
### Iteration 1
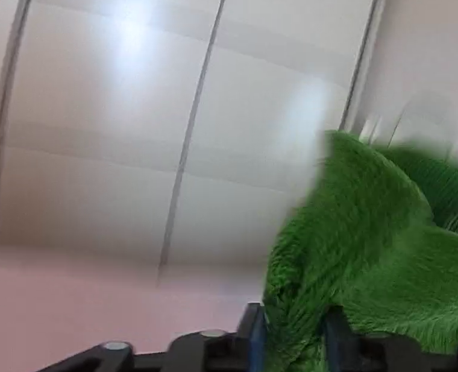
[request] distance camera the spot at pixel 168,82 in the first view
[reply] about 2.02 meters

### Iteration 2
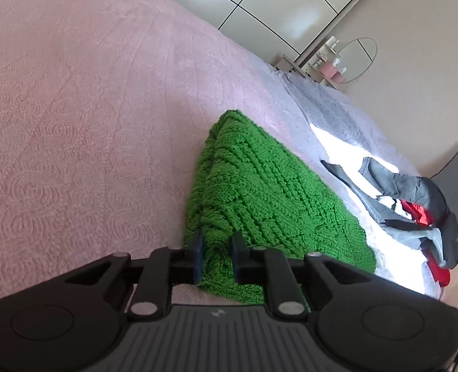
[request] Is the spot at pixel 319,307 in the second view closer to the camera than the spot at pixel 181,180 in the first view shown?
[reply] yes
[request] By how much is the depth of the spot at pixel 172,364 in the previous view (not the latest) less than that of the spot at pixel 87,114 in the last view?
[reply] 0.12 meters
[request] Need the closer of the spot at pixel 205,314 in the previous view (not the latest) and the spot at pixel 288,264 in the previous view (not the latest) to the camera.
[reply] the spot at pixel 288,264 in the previous view (not the latest)
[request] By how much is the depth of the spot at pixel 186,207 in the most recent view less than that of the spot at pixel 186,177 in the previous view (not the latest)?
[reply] 1.93 meters
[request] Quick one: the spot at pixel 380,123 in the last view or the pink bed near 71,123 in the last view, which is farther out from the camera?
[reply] the spot at pixel 380,123 in the last view
